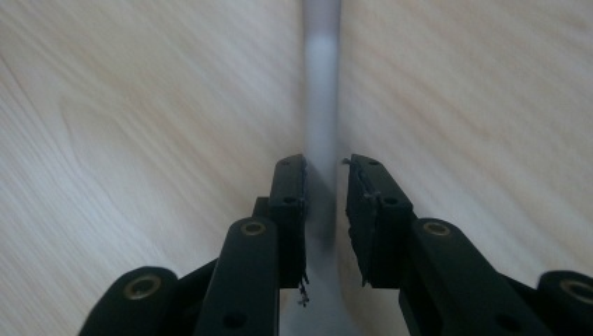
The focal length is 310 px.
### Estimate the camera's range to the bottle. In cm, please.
I don't see the bottle anywhere in the frame.

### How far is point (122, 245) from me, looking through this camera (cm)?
That's 12.2 cm.

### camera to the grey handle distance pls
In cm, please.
That's 12.5 cm.

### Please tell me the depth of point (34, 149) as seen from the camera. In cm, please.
Estimated at 12.9 cm.

